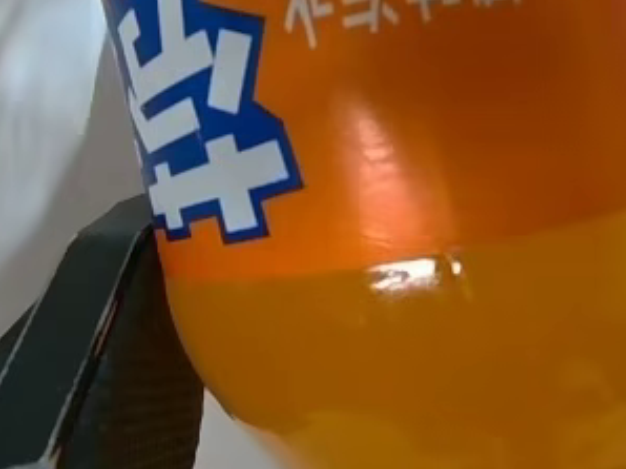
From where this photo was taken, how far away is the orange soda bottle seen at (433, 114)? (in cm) about 5.9 cm
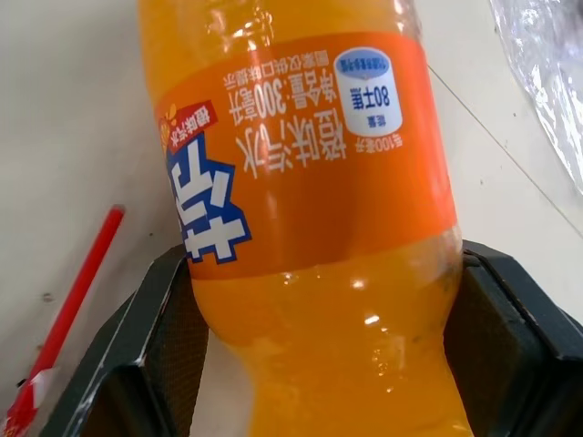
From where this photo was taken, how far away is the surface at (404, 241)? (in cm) about 6.5 cm
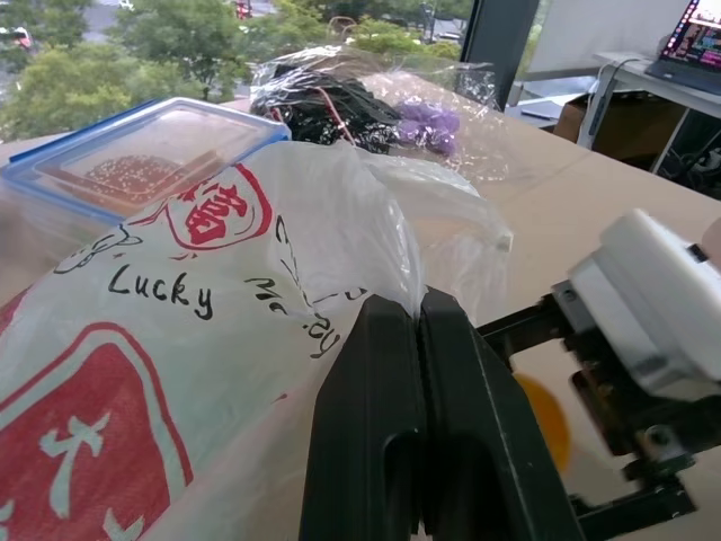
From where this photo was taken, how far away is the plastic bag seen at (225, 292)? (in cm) about 12.5 cm
